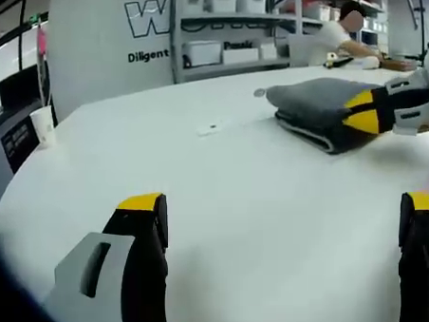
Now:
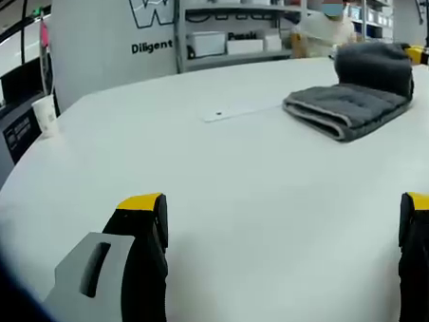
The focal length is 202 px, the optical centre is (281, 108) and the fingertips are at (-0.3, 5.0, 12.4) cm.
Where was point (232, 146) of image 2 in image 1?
[225, 160]
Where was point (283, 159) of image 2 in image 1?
[274, 172]
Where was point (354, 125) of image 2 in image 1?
[345, 139]
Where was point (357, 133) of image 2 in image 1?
[347, 146]
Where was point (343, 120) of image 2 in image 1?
[333, 133]
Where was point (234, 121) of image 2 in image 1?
[228, 133]
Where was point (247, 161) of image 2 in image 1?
[240, 175]
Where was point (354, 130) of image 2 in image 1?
[344, 143]
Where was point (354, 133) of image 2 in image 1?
[344, 146]
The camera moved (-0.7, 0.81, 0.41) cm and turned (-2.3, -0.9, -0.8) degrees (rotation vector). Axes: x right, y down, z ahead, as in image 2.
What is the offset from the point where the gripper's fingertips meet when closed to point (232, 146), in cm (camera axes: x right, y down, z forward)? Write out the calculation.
Match in image 1: (225, 160)
Lens distortion: small
Corrected for the turn = (225, 160) rotated by (2.3, 0.9, 0.8) degrees = (228, 150)
Parallax in x = 228 - 232 = -4 px, too small to triangulate
Depth by eye ≈ 24.4 cm
Right of the camera ≈ -6.2 cm
Down from the camera ≈ 4.8 cm
From the fingertips = (right, down, depth) - fingertips = (-6.2, 4.8, 24.4) - (-0.3, 5.0, 12.4) = (-5.9, -0.2, 12.0) cm
Between the fingers? no
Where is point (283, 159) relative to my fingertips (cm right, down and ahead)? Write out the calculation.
Match in image 1: (274, 172)
Lens distortion: small
Corrected for the turn = (274, 172) rotated by (2.3, 0.9, 0.8) degrees = (276, 163)
Parallax in x = 276 - 283 = -7 px, too small to triangulate
Depth by eye ≈ 21.9 cm
Right of the camera = (x - centre x) × depth / focal length = (283 - 281) × 21.9 / 202 = 0.2 cm
Down from the camera = (y - centre y) × depth / focal length = (159 - 108) × 21.9 / 202 = 5.5 cm
From the fingertips = (right, down, depth) - fingertips = (0.2, 5.5, 21.9) - (-0.3, 5.0, 12.4) = (0.5, 0.5, 9.5) cm
Between the fingers? no
